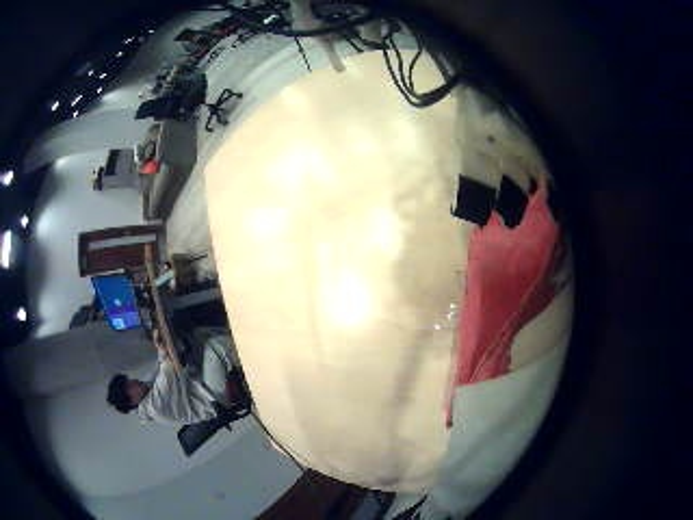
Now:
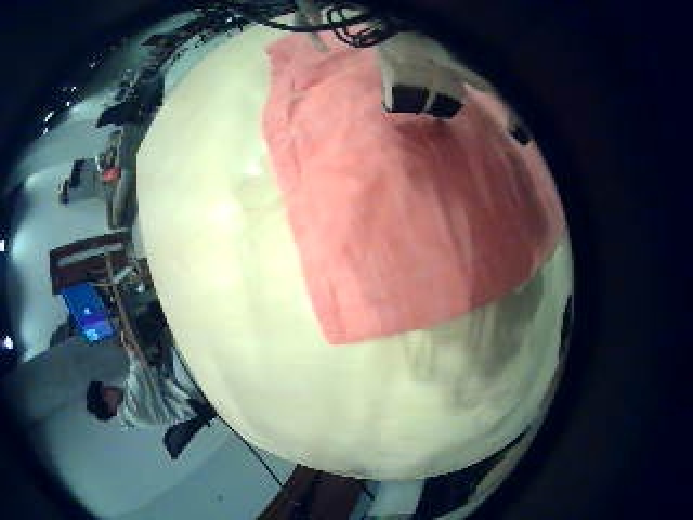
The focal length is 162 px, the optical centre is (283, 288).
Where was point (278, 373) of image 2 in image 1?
[366, 424]
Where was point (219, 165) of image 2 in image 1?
[372, 272]
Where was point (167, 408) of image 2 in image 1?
[191, 408]
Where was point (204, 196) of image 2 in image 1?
[344, 290]
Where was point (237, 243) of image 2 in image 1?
[374, 346]
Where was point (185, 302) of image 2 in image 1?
[279, 356]
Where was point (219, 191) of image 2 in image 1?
[367, 297]
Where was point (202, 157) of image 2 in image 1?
[346, 246]
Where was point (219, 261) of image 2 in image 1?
[347, 349]
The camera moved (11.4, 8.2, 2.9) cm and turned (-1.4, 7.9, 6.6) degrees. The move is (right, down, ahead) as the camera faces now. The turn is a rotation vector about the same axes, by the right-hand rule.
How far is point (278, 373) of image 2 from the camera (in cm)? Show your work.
In image 1: (366, 424)
Lens distortion: too large to triangulate
Depth by eye ~ 15.0 cm
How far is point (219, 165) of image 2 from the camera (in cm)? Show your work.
In image 1: (372, 272)
Lens distortion: too large to triangulate
Depth by eye ~ 11.5 cm
